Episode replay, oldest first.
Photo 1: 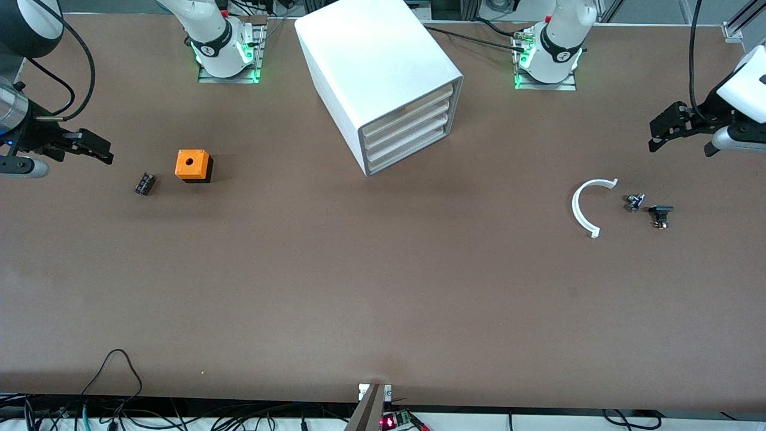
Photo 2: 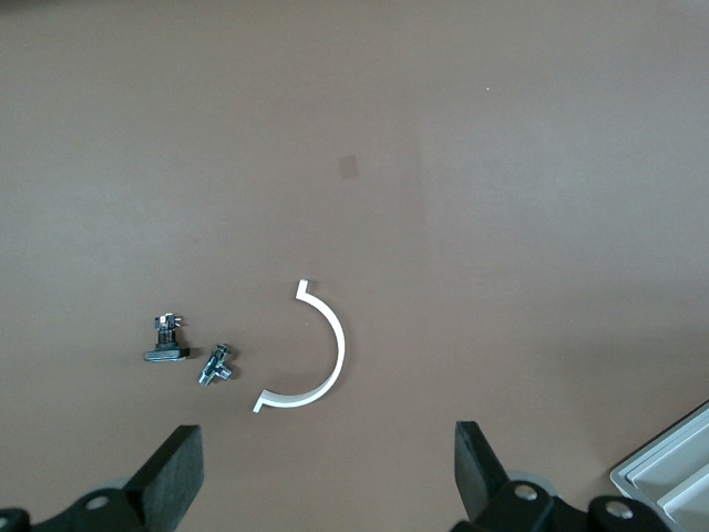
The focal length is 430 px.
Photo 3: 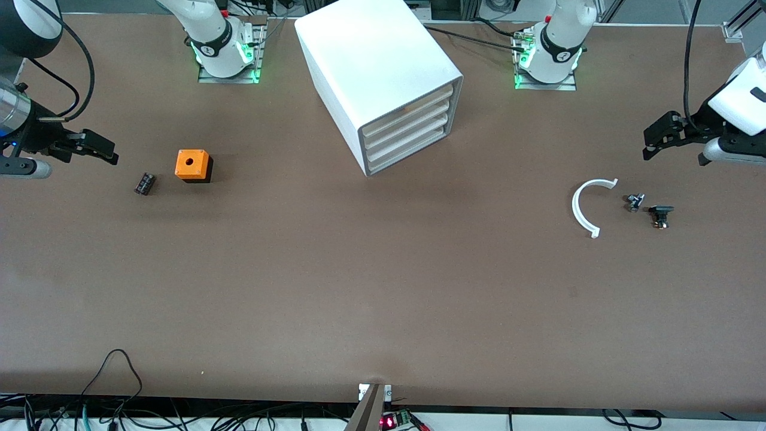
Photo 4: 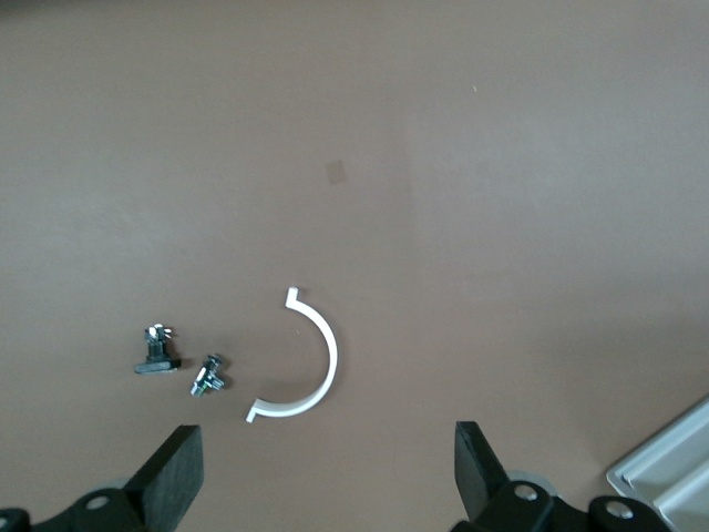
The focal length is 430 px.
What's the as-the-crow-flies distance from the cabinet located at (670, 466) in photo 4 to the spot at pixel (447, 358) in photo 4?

13 in

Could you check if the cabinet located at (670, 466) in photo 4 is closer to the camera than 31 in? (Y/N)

Y

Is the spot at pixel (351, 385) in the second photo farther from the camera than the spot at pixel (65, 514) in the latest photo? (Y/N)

Y

